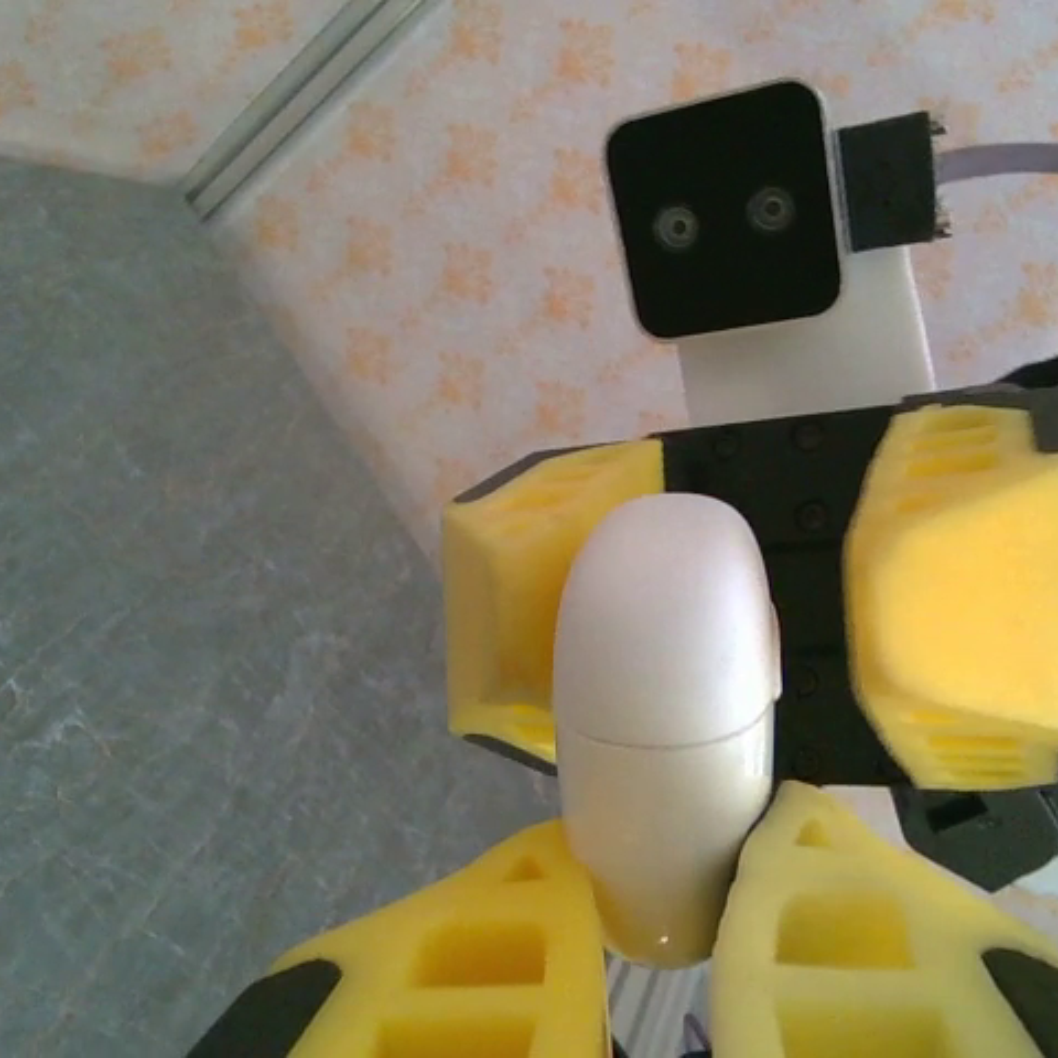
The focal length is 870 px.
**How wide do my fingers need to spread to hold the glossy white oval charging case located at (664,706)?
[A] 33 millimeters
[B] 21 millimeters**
B

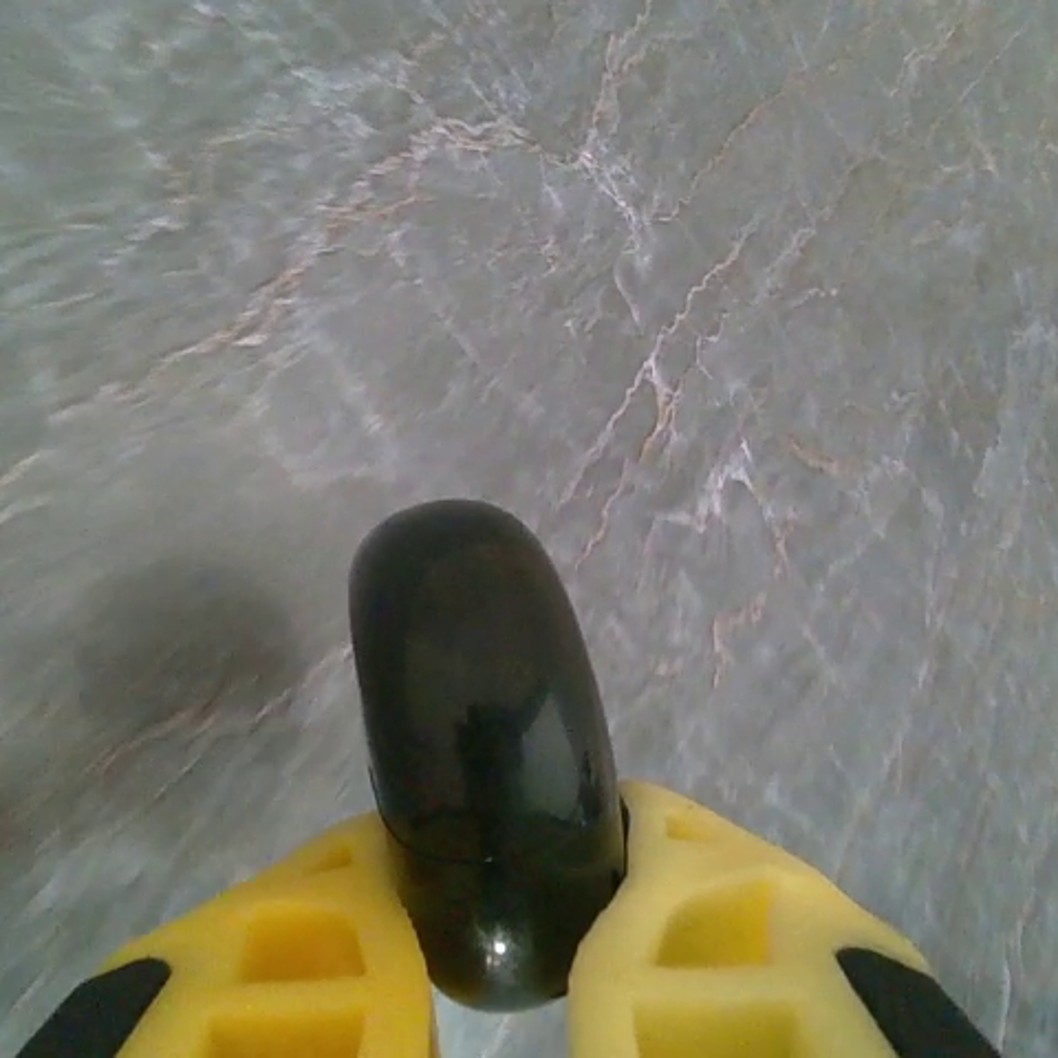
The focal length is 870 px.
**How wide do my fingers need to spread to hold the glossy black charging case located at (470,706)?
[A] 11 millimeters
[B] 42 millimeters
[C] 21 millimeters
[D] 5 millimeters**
C

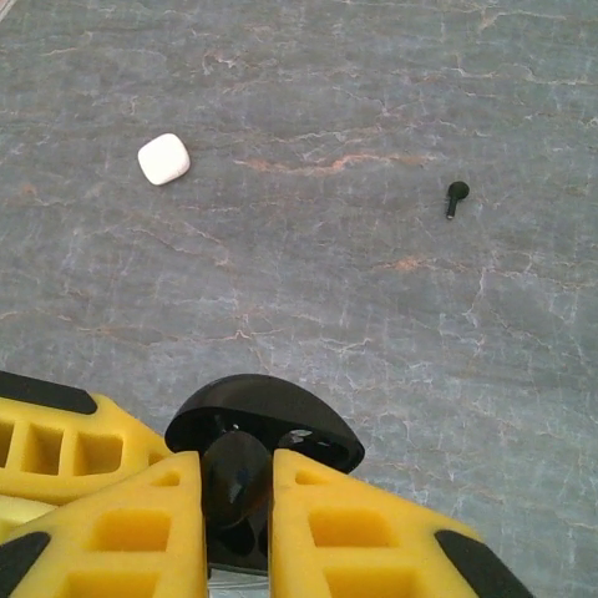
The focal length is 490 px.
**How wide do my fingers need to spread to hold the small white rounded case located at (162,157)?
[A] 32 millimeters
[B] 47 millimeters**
B

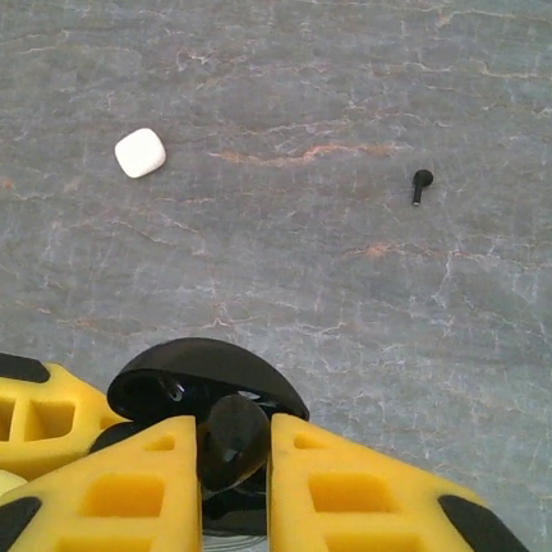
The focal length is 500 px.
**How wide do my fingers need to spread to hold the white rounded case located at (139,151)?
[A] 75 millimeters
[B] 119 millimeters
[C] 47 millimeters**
C

